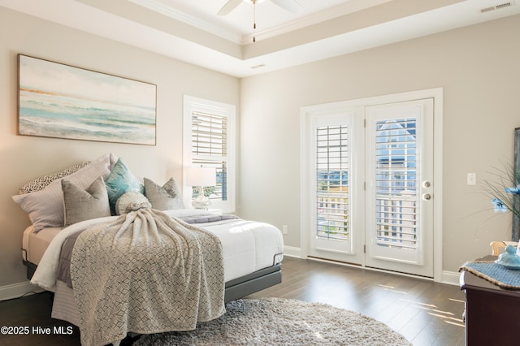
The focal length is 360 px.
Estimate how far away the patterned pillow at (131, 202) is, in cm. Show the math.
Edges: (116, 211), (150, 203)
Actual size ≈ 32.4 cm
Apparent size = sqrt((150 - 116)^2 + (211 - 203)^2) = 35 px
Depth = focal length * actual size / apparent size = 360 * 32.4 / 35 = 333.3 cm
